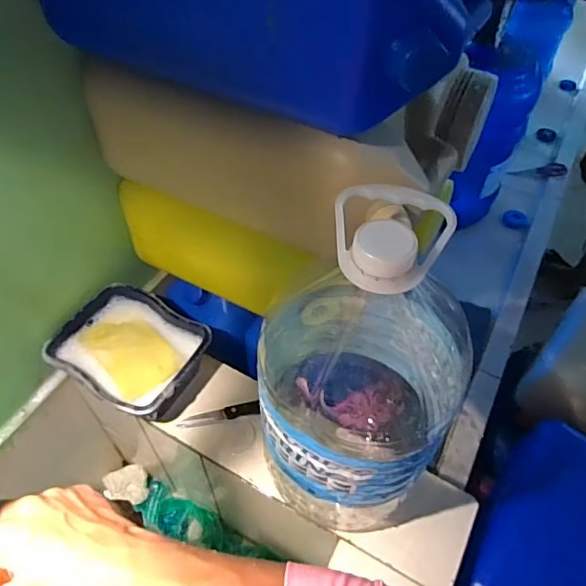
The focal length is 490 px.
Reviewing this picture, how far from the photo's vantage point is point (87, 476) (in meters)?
1.008

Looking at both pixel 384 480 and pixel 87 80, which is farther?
pixel 87 80

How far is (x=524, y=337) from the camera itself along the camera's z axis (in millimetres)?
2141

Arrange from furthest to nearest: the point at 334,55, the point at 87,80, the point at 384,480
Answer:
the point at 87,80
the point at 384,480
the point at 334,55

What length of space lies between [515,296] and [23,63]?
0.980 metres

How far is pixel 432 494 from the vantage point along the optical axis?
668 millimetres

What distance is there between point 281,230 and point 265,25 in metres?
0.225

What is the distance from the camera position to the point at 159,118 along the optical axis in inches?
22.46

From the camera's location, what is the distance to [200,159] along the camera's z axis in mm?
586

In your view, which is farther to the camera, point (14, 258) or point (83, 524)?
point (14, 258)

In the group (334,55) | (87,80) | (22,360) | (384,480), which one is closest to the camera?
(334,55)

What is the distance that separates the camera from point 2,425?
71.0cm

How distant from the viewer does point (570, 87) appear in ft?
5.542

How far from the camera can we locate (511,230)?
48.34 inches

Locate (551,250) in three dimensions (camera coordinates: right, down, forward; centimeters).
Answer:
(107.8, -17.6, 206.6)

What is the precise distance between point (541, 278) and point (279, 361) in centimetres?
188.7

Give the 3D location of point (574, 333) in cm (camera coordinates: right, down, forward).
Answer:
(51.5, 7.5, 90.5)

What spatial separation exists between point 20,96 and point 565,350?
36.71 inches

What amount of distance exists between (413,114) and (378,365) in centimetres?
31.0

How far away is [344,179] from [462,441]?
58.5cm

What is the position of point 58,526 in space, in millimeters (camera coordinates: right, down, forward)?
(-163, 163, 344)

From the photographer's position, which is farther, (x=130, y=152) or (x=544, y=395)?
(x=544, y=395)

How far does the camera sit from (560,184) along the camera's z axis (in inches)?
50.73
